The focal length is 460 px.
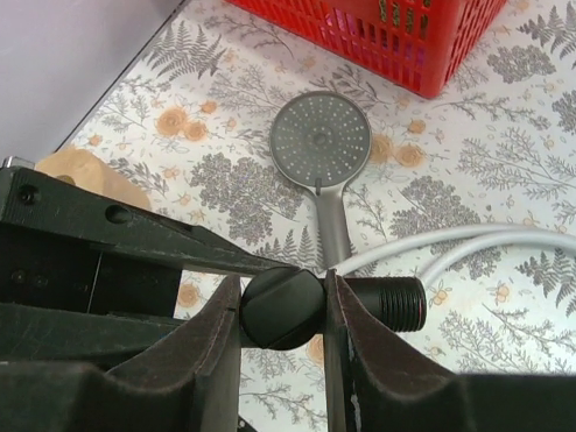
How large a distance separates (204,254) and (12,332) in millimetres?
75

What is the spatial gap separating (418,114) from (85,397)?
1.835 ft

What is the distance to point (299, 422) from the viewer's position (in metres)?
0.467

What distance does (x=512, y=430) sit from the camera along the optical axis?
31 mm

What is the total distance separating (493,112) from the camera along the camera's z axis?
1.740 feet

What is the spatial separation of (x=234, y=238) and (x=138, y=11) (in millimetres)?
411

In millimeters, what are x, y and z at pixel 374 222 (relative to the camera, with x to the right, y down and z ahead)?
(98, 8, 519)

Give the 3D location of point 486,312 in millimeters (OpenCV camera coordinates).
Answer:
(203, 99, 461)

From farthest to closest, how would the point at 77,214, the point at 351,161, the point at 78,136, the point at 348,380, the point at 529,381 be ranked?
1. the point at 78,136
2. the point at 351,161
3. the point at 77,214
4. the point at 348,380
5. the point at 529,381

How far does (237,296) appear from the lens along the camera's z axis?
0.124 m

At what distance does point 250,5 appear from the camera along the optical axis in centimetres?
64.0

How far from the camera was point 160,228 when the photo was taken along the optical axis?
18.9 cm

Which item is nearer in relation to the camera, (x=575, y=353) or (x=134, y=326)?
(x=134, y=326)

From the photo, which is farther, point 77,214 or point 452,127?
point 452,127

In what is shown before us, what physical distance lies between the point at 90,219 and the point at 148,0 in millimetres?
643

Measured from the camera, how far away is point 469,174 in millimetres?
513

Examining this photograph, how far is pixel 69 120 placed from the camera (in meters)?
0.717

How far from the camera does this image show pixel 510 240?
478mm

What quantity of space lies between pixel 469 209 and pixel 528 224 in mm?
62

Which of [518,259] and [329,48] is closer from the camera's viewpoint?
[518,259]

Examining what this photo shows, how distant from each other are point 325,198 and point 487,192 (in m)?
0.178

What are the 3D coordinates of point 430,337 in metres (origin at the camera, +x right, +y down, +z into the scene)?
(0.147, 0.125, 0.466)

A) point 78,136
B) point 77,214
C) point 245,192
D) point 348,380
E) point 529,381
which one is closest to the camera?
point 529,381
